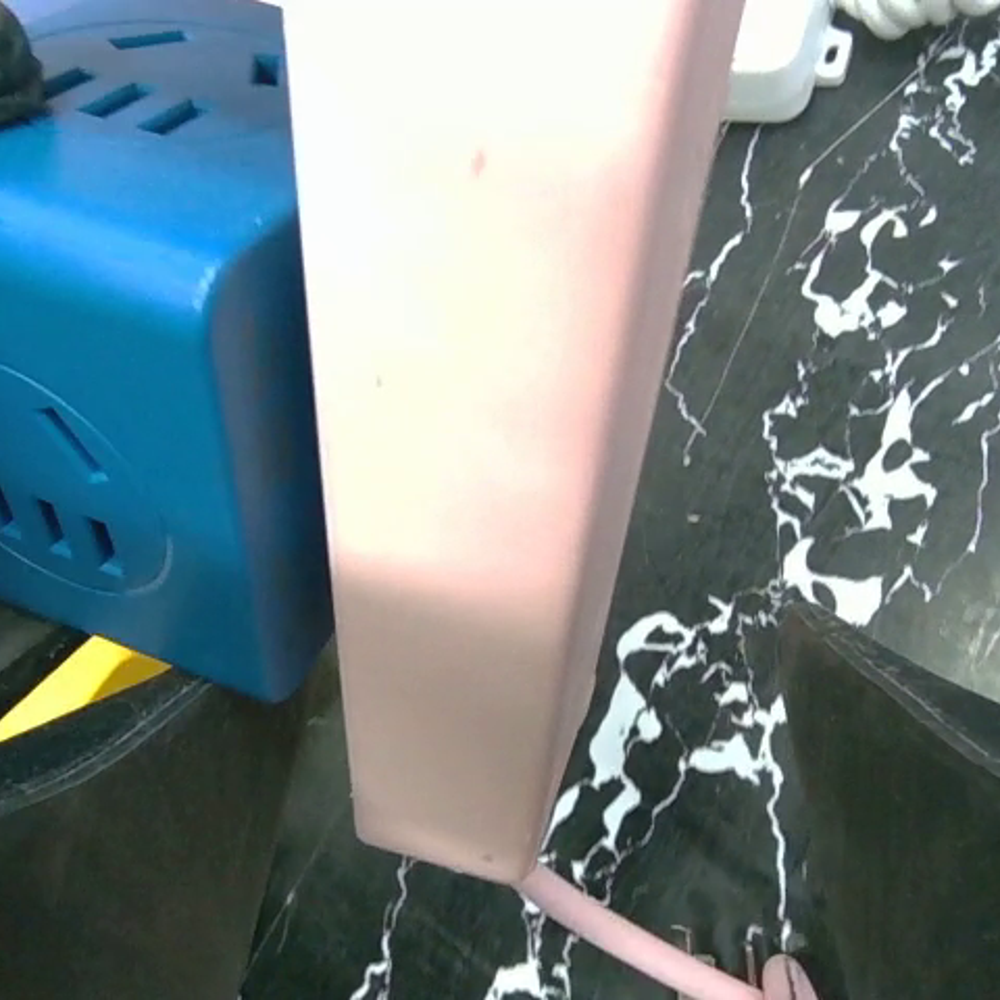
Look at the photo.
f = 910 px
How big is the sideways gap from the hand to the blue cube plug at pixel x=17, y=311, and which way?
For the blue cube plug at pixel x=17, y=311: 1.7 in to the left.
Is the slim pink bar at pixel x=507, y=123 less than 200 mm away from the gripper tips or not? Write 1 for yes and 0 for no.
1
